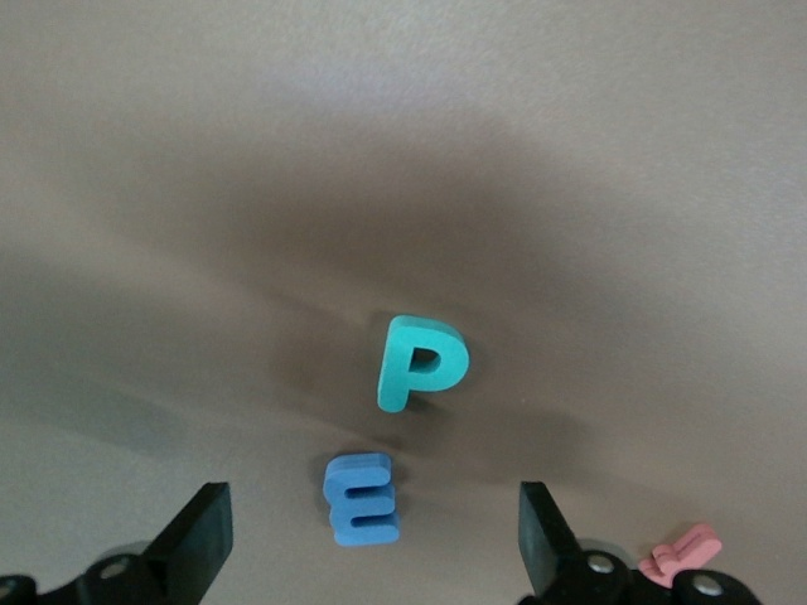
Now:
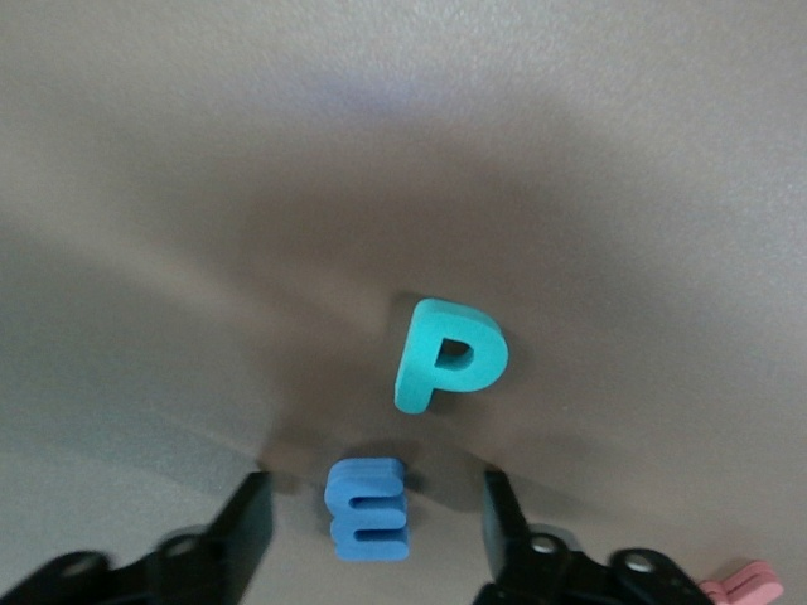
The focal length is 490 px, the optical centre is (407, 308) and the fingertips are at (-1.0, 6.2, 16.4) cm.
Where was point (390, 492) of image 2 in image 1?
[379, 482]
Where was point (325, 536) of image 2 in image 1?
[325, 524]
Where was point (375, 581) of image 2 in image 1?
[372, 563]
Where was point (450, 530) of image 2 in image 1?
[434, 512]
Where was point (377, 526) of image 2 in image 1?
[371, 513]
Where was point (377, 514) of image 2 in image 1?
[370, 503]
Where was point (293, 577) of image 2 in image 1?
[299, 565]
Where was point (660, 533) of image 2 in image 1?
[616, 504]
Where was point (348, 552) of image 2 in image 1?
[346, 538]
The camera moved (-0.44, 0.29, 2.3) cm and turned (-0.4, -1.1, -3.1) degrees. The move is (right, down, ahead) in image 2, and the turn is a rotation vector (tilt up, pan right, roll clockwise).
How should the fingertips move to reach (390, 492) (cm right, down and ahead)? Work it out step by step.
In image 1: (379, 482)
Lens distortion: small
Without the rotation = (379, 482) rotated by (0.4, 1.1, 3.1) degrees = (379, 476)
Disparity in y = 476 - 492 = -16 px
Pixels from centre = 476 - 308 = 168 px
Depth = (focal length * move down - pixels from centre * move ahead) / disparity = (490 * 0.29 - 168 * 2.3) / (-16) = (142.1 - 386.4) / (-16) = -244.3 / (-16) = 15.3 cm
Right of the camera = (x - centre x) * depth / focal length = (390 - 407) * 15.3 / 490 = -0.5 cm
Down from the camera = (y - centre y) * depth / focal length = (492 - 308) * 15.3 / 490 = 5.7 cm
Offset = (right, down, depth) - fingertips = (-0.5, 5.7, 15.3) - (-1.0, 6.2, 16.4) = (0.5, -0.5, -1.1) cm
Is that point where the fingertips would close? yes
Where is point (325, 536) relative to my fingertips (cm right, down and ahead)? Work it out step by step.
In image 1: (325, 524)
Lens distortion: small
Without the rotation = (325, 524) rotated by (0.4, 1.1, 3.1) degrees = (323, 515)
Disparity in y = 515 - 536 = -21 px
Pixels from centre = 515 - 308 = 207 px
Depth = (focal length * move down - pixels from centre * move ahead) / disparity = (490 * 0.29 - 207 * 2.3) / (-21) = (142.1 - 476.1) / (-21) = -334 / (-21) = 15.9 cm
Right of the camera = (x - centre x) * depth / focal length = (325 - 407) * 15.9 / 490 = -2.7 cm
Down from the camera = (y - centre y) * depth / focal length = (536 - 308) * 15.9 / 490 = 7.4 cm
Offset = (right, down, depth) - fingertips = (-2.7, 7.4, 15.9) - (-1.0, 6.2, 16.4) = (-1.7, 1.2, -0.5) cm
Is that point where the fingertips would close? maybe
